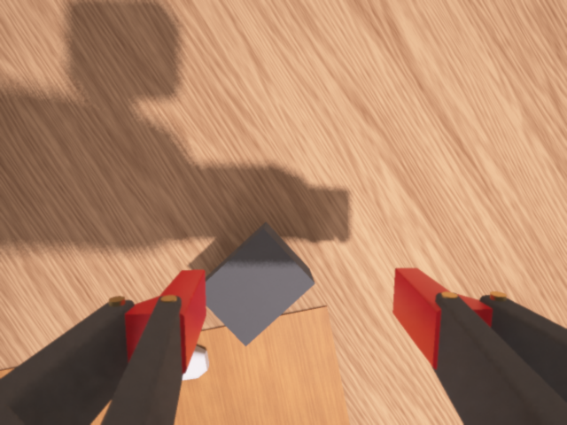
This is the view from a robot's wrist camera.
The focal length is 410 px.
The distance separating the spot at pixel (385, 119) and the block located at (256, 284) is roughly 13 centimeters.
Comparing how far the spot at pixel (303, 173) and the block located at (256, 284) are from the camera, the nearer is the block located at (256, 284).
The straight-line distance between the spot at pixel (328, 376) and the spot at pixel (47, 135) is 23 centimeters.
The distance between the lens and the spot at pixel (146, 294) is 26 centimeters.
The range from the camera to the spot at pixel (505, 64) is 25 centimeters.
